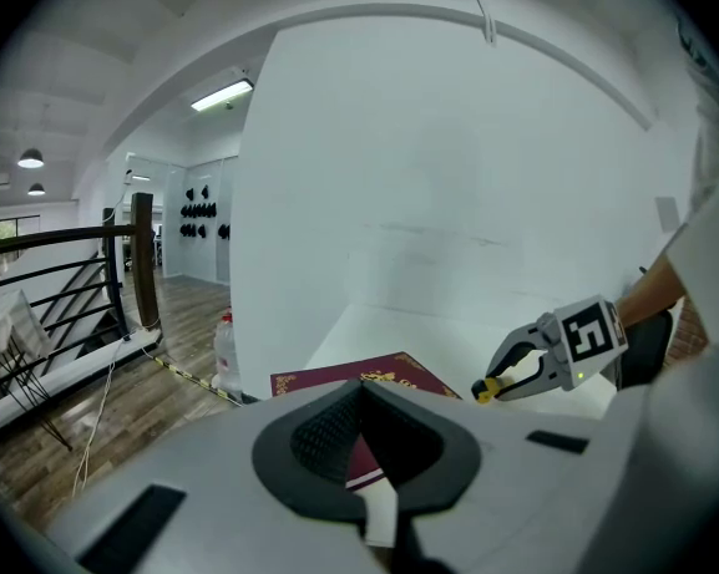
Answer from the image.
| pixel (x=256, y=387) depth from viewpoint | 89.6 cm |
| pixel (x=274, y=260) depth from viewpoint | 70.5 cm |
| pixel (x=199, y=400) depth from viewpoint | 90.3 cm |
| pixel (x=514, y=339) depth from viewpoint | 22.9 cm |
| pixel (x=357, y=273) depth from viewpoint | 65.8 cm |
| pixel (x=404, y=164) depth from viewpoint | 55.1 cm |
